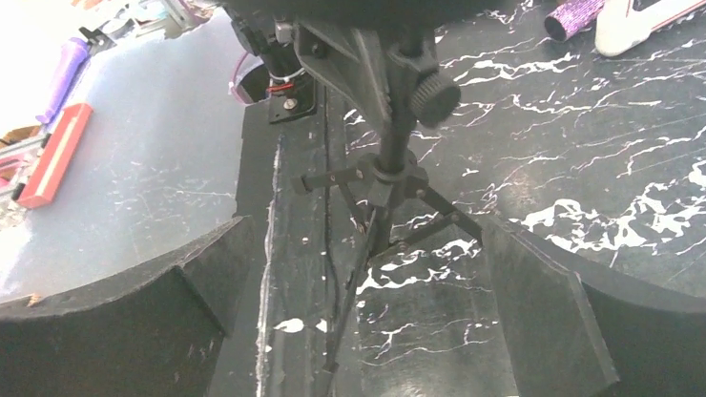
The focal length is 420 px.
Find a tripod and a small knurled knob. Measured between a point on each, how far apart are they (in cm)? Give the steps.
Tripod: at (377, 55), depth ≈ 18.3 cm
Small knurled knob: at (436, 96), depth ≈ 16.9 cm
Difference across the image ≈ 3.2 cm
Depth difference = 18.3 - 16.9 = 1.4 cm
Straight-line distance = sqrt(difference across the image^2 + depth difference^2) = sqrt(3.2^2 + 1.4^2) = 3.5 cm
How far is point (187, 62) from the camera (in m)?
0.750
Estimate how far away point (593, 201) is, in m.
0.366
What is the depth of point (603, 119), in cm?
41.1
